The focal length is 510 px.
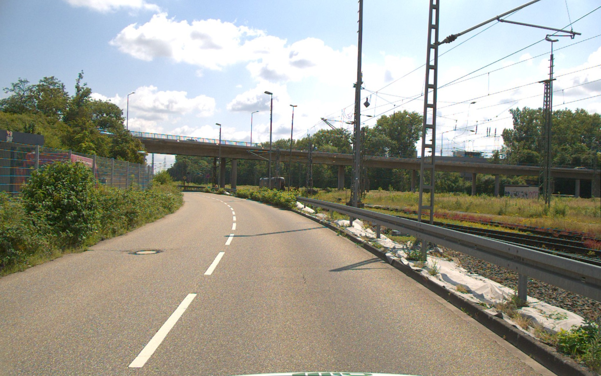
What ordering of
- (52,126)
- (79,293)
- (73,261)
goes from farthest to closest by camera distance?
(52,126) → (73,261) → (79,293)

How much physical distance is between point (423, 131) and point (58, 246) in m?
9.13

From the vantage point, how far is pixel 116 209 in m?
15.0

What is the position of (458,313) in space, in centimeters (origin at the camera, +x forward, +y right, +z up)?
(599, 182, -145)

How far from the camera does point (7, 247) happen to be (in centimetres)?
870

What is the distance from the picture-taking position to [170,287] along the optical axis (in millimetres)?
7499

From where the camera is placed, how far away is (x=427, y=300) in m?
6.80

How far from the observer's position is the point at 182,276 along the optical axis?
27.6 ft

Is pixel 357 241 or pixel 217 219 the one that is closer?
pixel 357 241

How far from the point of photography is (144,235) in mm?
15225

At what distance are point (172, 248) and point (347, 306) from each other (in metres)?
6.86

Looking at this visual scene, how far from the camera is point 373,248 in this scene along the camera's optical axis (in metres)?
12.0

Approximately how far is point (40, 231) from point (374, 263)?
6.79 metres

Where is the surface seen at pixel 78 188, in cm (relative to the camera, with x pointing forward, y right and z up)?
(1163, -523, -7)

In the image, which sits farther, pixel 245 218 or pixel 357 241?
pixel 245 218

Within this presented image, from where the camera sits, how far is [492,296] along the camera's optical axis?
662cm

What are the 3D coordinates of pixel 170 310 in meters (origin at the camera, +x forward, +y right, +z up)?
(6.06, -1.62, -1.43)

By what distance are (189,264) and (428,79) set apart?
302 inches

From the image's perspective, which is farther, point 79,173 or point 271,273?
point 79,173

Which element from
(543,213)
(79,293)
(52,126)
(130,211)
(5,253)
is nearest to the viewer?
(79,293)

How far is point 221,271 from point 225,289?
5.07ft

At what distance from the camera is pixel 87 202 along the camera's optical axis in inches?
468

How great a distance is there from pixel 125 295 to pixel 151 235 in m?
8.49
